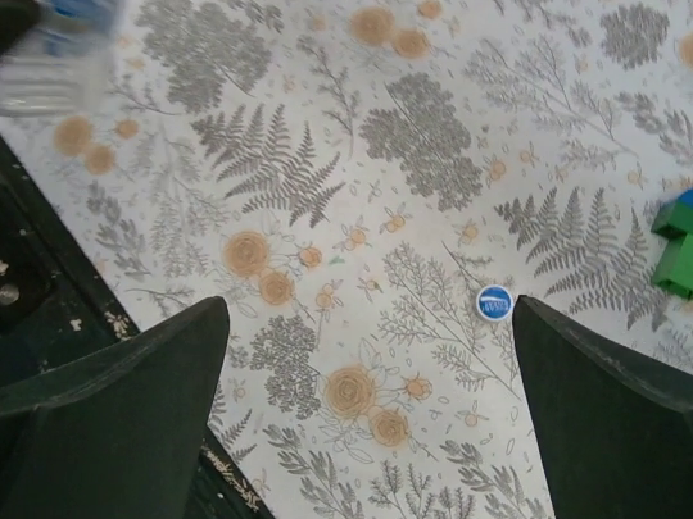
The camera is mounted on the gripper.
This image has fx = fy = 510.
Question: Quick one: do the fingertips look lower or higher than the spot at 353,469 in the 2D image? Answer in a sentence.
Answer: The fingertips are higher in the 2D image.

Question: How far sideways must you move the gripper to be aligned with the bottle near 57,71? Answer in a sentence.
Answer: The side-to-side move that centers the gripper on the bottle near 57,71 is 12.2 centimetres left.

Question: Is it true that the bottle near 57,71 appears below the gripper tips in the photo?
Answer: No.

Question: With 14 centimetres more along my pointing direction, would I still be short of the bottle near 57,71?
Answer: no

